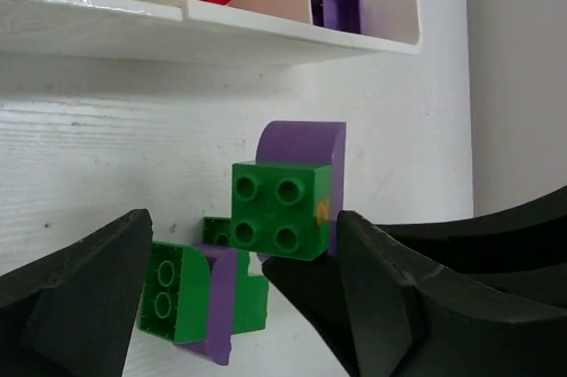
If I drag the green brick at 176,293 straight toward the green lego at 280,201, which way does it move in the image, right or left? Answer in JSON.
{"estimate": "right"}
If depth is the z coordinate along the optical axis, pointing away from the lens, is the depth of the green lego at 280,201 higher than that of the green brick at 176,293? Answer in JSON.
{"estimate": "no"}
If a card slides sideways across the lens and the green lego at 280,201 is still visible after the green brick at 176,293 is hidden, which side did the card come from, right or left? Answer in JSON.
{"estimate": "left"}
